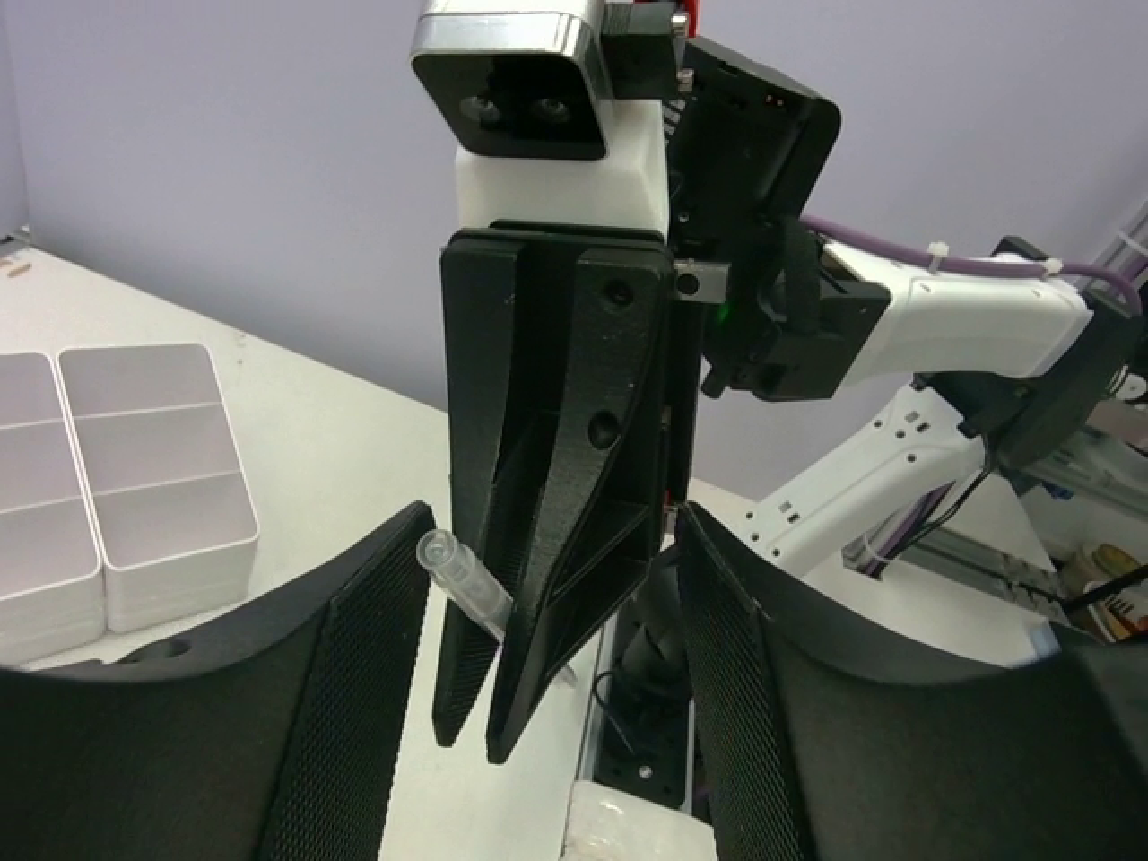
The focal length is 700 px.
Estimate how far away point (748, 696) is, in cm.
8.6
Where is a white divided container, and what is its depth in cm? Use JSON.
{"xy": [176, 528], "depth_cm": 50.0}
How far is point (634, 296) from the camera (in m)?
0.167
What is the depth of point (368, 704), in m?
0.106
